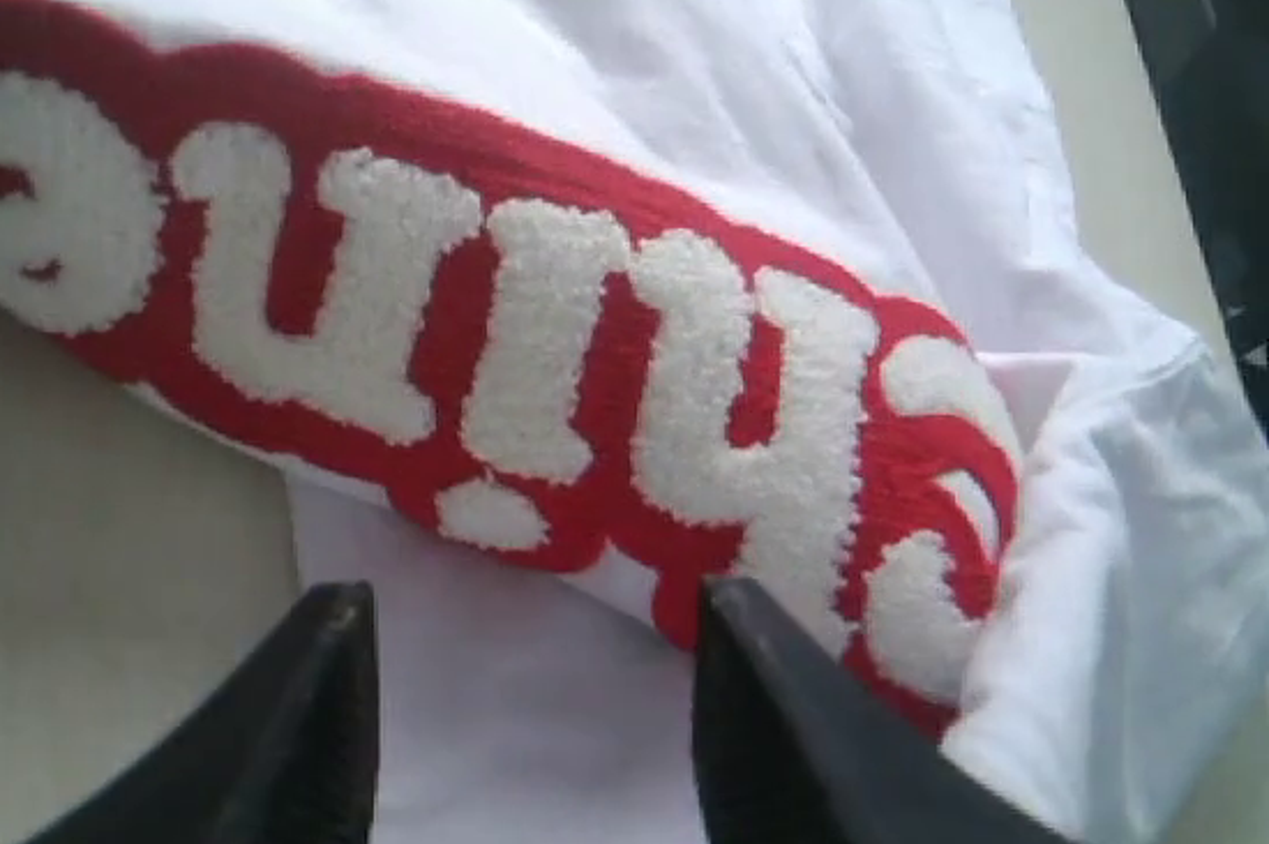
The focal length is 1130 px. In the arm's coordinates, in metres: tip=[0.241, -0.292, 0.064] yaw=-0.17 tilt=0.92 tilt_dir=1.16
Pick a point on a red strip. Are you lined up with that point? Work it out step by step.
Red strip: pixel (487, 321)
Spot straight below the gripper: (382, 792)
Error right in the picture ≈ 0.004 m
Error up in the picture ≈ 0.066 m
Picture right, in the arm's axes = (cos(yaw), sin(yaw)) = (cos(-0.17), sin(-0.17)) = (0.986, -0.169)
Picture up, in the arm's axes = (-sin(yaw), cos(yaw)) = (0.169, 0.986)
Move = error right × picture right + error up × picture up = 0.004 × (0.986, -0.169) + 0.066 × (0.169, 0.986) = (0.015, 0.064) m
New position = tip + move = (0.241, -0.292) + (0.015, 0.064) = (0.256, -0.228) m
Length of the move = √(0.015² + 0.064²) = 0.066 m
Lined up (within 0.02 m)? 0.066 ≥ 0.02, so no
